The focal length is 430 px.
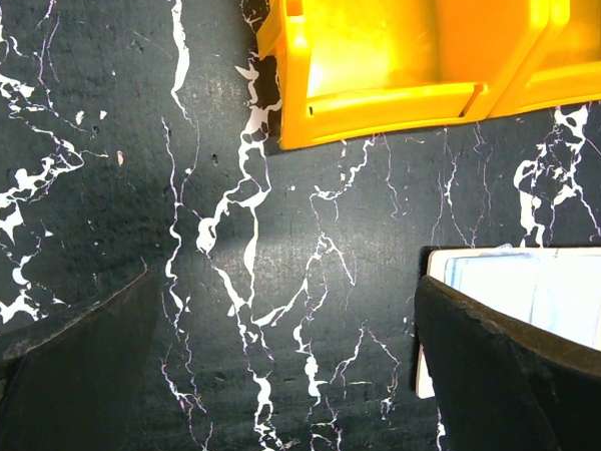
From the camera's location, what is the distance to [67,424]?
87 millimetres

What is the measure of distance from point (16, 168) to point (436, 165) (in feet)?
0.799

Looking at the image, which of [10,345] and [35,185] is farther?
[35,185]

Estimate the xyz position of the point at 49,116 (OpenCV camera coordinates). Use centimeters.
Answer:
(-13.1, -5.7, 22.2)

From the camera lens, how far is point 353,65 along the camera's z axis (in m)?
0.252

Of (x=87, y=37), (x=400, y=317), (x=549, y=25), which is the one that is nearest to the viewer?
(x=549, y=25)

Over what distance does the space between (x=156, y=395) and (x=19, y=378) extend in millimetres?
208

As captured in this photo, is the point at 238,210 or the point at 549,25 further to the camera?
the point at 238,210

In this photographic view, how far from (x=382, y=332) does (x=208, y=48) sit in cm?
20.6

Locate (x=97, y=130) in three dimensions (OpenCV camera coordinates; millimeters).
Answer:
(-109, -51, 229)

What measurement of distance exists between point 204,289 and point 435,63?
0.638 ft

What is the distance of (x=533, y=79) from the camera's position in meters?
0.231

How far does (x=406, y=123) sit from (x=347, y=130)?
34mm

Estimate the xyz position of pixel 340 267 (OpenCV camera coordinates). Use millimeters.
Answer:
(25, 26, 276)

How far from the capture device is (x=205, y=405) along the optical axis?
0.885 ft

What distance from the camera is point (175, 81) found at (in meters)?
0.235

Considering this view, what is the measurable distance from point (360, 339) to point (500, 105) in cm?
16.5

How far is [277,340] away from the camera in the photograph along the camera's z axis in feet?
0.899

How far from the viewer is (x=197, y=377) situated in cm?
26.5

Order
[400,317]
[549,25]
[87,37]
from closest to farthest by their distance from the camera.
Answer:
[549,25] → [87,37] → [400,317]

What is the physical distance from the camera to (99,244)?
0.239m

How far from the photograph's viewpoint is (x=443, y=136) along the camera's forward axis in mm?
279
